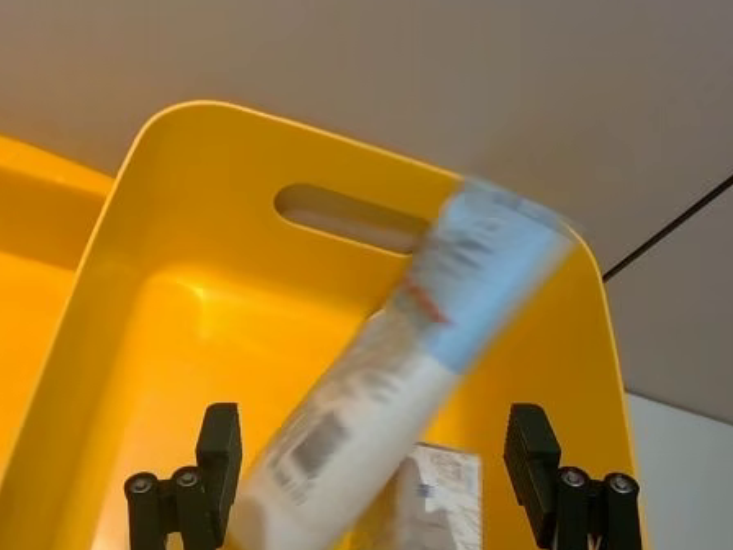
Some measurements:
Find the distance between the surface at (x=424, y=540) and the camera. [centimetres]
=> Somewhere near 24.8 centimetres.
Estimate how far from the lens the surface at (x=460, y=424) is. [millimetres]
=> 348 millimetres, roughly.
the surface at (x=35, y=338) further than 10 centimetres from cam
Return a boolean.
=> true
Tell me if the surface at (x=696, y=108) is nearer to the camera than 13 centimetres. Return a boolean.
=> false
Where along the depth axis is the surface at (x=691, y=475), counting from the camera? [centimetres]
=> Around 40.3 centimetres.
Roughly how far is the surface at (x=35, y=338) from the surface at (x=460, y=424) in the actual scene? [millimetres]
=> Somewhere around 219 millimetres.
